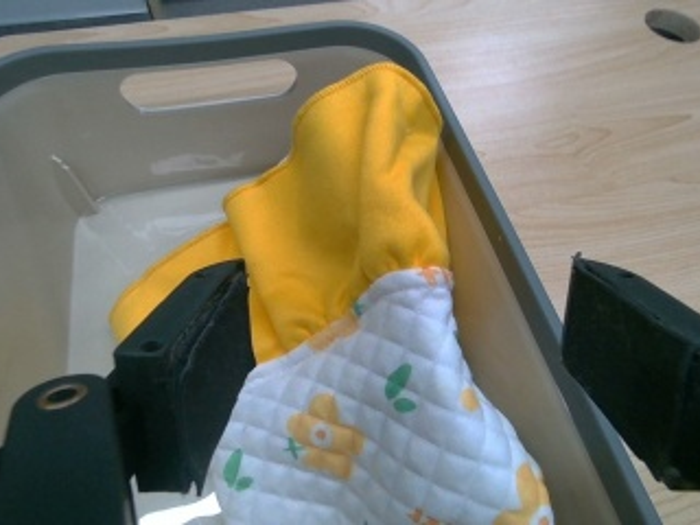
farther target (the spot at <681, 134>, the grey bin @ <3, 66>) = spot at <681, 134>
